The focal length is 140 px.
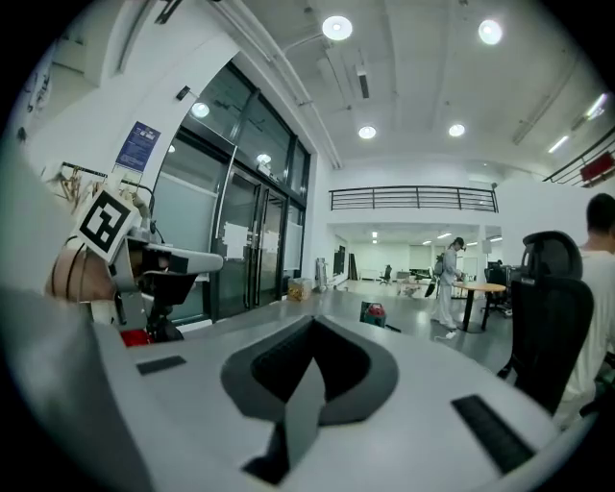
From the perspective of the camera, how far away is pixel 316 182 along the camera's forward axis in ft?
14.550

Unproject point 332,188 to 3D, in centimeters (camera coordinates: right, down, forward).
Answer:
(79.3, -224.5, 559.0)

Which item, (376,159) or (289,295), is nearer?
(289,295)

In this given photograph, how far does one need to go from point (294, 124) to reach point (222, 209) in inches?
128.10

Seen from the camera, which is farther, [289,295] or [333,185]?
[333,185]

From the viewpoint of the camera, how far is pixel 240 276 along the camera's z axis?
2.374m

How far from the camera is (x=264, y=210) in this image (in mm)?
2798

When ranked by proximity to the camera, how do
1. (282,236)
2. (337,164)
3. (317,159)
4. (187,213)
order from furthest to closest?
1. (337,164)
2. (317,159)
3. (282,236)
4. (187,213)

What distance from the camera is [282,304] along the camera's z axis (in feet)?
10.197

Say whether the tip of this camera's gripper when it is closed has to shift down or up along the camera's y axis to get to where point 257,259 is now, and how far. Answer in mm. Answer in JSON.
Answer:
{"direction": "down", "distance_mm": 247}

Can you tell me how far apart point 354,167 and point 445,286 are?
17.120 ft

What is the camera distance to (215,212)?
192.6 centimetres

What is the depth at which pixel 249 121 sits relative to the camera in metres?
2.333

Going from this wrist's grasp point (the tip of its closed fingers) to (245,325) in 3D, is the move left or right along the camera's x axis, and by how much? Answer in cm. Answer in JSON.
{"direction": "left", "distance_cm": 102.4}

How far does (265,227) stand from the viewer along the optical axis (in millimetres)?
2926

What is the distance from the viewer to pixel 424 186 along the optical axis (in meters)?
4.143

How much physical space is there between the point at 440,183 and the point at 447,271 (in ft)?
13.102

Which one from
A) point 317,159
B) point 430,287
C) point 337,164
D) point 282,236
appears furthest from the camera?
point 337,164

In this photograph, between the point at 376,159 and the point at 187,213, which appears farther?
the point at 376,159

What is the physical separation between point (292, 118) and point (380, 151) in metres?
3.514

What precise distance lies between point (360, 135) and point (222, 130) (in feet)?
13.369

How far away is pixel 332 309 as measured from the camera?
2.996 metres

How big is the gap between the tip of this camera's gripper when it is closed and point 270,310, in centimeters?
293.9

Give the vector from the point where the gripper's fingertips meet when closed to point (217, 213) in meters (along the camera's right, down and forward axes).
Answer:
(-1.418, -0.511, 1.801)

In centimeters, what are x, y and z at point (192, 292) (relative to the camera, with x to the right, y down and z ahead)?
(-172.1, 68.8, 166.1)

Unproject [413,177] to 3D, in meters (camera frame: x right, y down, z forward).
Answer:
(3.658, -2.454, 4.388)

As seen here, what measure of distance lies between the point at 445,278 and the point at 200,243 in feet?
13.116
